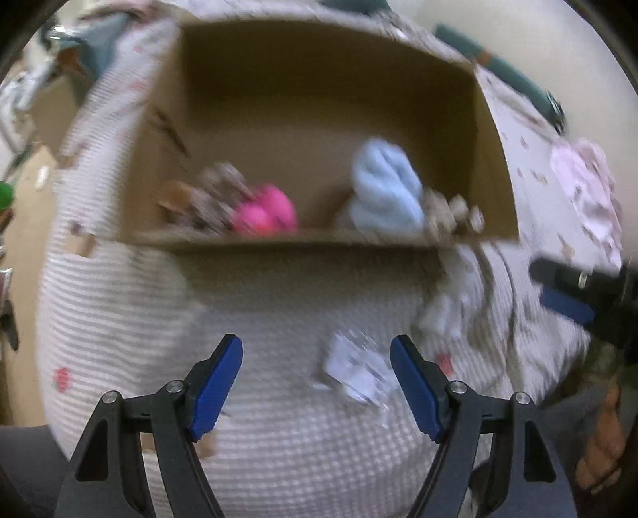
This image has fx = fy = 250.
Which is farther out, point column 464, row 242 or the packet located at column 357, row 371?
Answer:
The packet located at column 357, row 371, by depth.
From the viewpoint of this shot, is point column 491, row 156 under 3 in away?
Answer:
no
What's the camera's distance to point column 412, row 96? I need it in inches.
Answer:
8.3 in from the camera.
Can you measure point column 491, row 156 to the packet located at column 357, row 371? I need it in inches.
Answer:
Roughly 8.8 in in a straight line.
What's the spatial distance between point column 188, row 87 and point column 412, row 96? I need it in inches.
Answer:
9.3 in or so.
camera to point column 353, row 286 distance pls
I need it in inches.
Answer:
About 7.4 in from the camera.
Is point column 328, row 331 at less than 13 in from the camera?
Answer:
yes
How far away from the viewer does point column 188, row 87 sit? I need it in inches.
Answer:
Roughly 6.1 in from the viewpoint.
